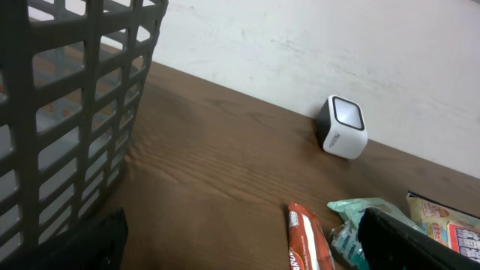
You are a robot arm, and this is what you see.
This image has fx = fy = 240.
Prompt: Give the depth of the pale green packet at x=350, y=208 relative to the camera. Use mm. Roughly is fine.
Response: 359 millimetres.

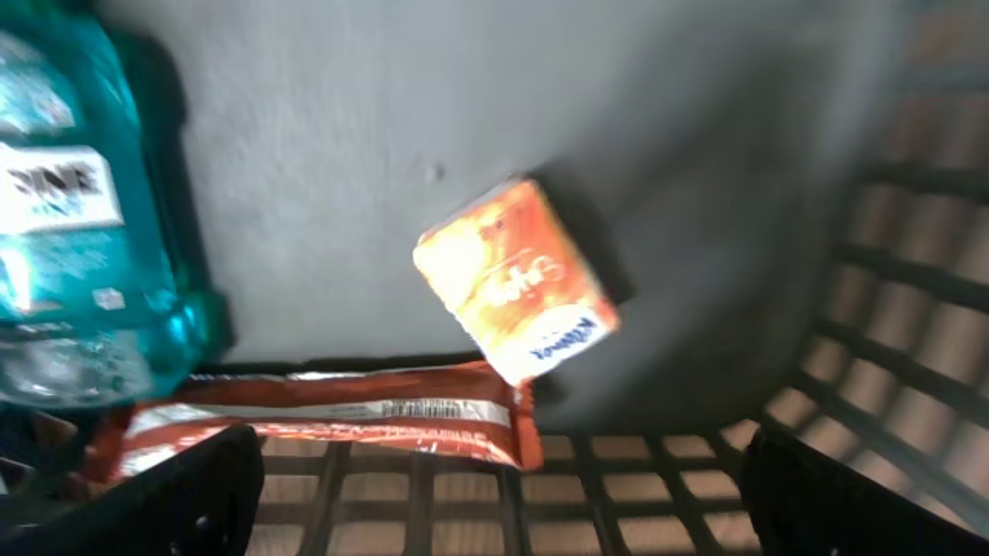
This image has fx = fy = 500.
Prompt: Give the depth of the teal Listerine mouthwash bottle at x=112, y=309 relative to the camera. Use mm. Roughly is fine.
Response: 176 millimetres.

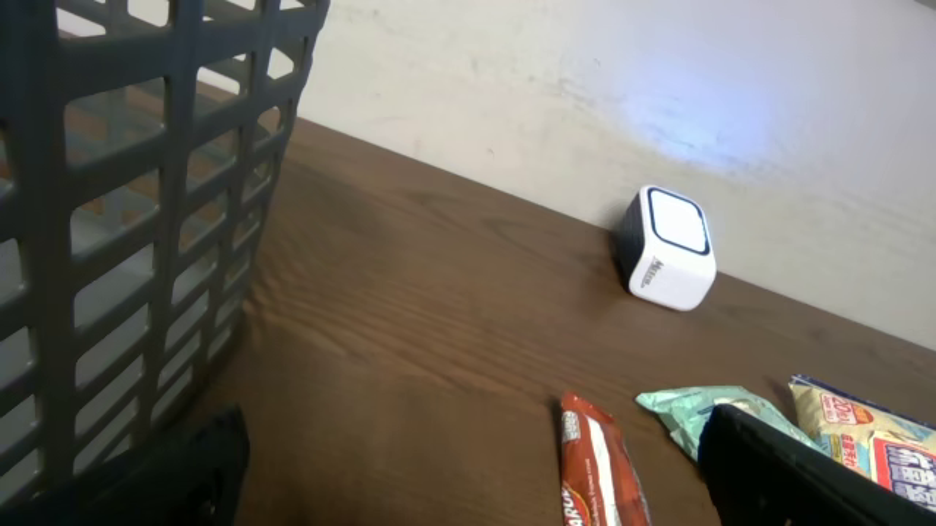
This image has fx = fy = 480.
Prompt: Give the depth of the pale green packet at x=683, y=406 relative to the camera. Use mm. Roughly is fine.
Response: 359 millimetres.

